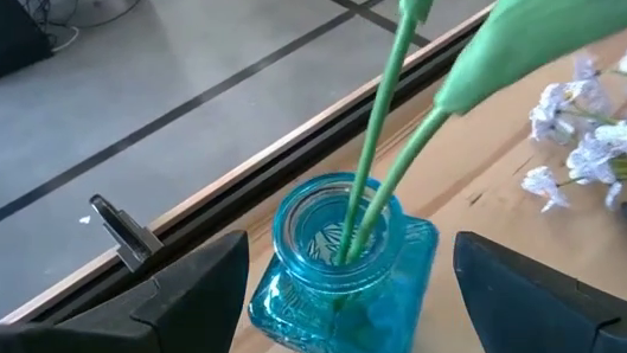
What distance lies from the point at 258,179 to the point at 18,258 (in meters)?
1.619

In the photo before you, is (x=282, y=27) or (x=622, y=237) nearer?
(x=622, y=237)

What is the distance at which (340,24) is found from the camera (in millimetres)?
2108

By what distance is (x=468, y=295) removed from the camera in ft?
0.314

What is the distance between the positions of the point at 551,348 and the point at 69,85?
258.2 cm

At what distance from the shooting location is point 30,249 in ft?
4.872

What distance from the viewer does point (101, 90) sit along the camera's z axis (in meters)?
2.083

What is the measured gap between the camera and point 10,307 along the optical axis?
1.338 m

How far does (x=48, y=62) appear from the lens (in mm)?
2363

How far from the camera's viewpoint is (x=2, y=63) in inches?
90.32

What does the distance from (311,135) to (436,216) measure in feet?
0.388

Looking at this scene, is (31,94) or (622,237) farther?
(31,94)

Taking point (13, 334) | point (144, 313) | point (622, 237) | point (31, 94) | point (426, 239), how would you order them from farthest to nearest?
point (31, 94) > point (622, 237) > point (426, 239) > point (144, 313) > point (13, 334)

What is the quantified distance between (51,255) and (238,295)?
168.7 cm

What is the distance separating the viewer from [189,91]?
1.953 meters

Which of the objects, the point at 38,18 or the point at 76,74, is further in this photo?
the point at 38,18

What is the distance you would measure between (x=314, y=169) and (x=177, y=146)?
152.6 centimetres

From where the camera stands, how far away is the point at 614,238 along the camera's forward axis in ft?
0.781

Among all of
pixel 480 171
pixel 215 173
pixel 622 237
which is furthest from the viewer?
pixel 215 173

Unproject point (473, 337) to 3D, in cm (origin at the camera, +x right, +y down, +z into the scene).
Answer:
(9.3, 9.3, 21.7)

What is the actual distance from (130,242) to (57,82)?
2.432 m

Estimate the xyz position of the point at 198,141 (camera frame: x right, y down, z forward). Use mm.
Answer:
(-507, -154, 1712)

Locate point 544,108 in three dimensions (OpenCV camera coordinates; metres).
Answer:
(0.174, -0.051, 0.284)
